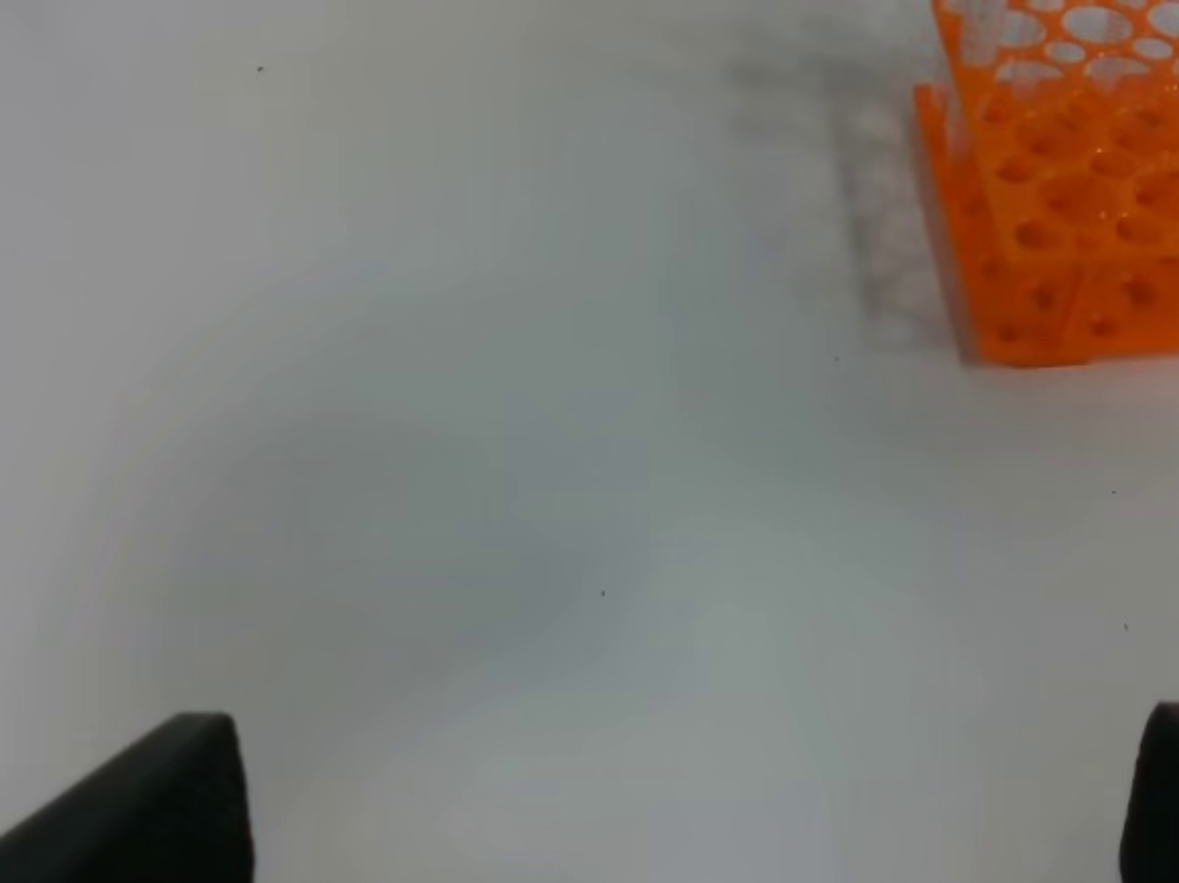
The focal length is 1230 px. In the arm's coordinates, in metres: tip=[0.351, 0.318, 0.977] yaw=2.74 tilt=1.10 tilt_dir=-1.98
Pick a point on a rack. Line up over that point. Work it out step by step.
Rack: at (1117, 204)
Going straight down, the gripper lands: below the picture
Gap right in the picture ≈ 0.168 m
Gap up in the picture ≈ 0.315 m
Picture right, in the arm's axes = (cos(yaw), sin(yaw)) = (cos(2.74), sin(2.74)) = (-0.920, 0.391)
Picture up, in the arm's axes = (-sin(yaw), cos(yaw)) = (-0.391, -0.920)
Move = gap right × picture right + gap up × picture up = 0.168 × (-0.920, 0.391) + 0.315 × (-0.391, -0.920) = (-0.278, -0.224) m
Target = tip + move = (0.351, 0.318) + (-0.278, -0.224) = (0.073, 0.094) m
Length of the move = √((-0.278)² + (-0.224)²) = 0.357 m
Lined up before the move (within 0.02 m)? 0.357 ≥ 0.02, so no
